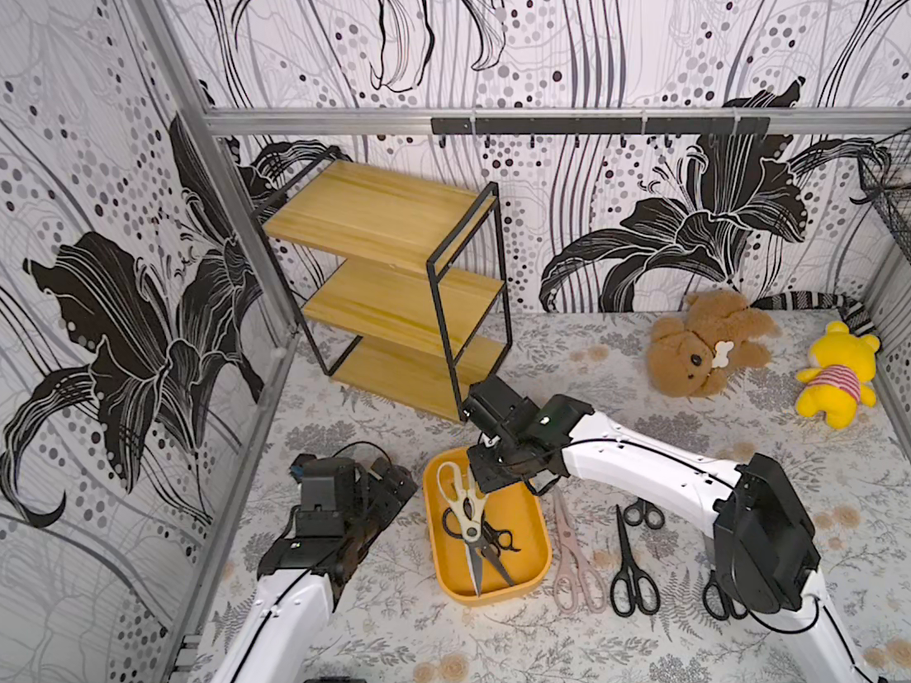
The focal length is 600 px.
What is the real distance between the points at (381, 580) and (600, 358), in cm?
55.7
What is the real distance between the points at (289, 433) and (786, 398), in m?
0.894
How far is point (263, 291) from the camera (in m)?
1.179
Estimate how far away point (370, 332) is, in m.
0.963
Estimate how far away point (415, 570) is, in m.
0.906
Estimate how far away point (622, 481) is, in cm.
61.6
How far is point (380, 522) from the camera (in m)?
0.767
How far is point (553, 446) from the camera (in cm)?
63.6
